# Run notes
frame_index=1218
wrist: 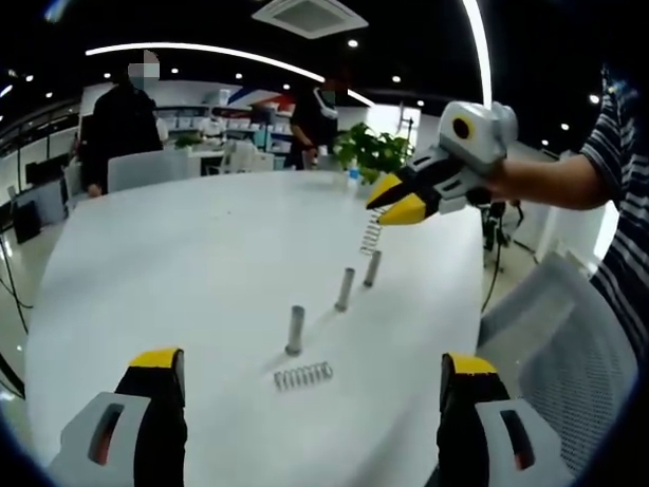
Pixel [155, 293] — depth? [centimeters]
23.4 cm
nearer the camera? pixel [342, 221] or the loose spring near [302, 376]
The loose spring near [302, 376]
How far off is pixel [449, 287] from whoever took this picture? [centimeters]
36.5 cm
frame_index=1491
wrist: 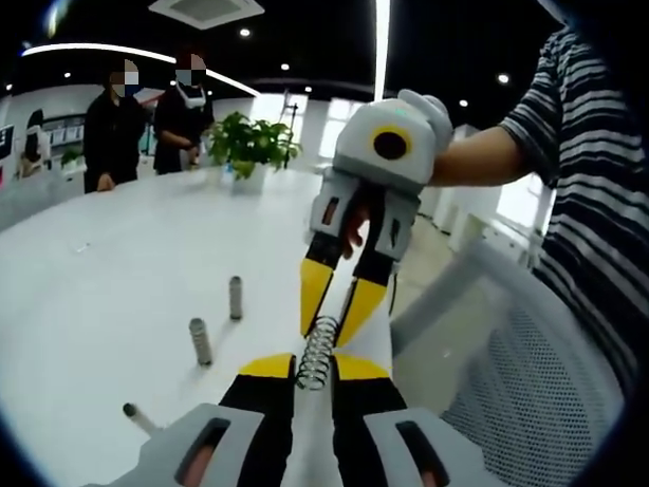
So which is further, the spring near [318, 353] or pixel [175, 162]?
Pixel [175, 162]
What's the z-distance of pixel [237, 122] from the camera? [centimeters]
76.8 cm
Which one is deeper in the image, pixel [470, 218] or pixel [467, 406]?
Pixel [470, 218]
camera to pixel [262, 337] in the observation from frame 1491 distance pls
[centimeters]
22.9 cm
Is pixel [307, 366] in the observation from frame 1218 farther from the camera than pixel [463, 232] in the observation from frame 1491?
No
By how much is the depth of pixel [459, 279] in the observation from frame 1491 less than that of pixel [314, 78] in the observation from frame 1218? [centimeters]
406.3 cm
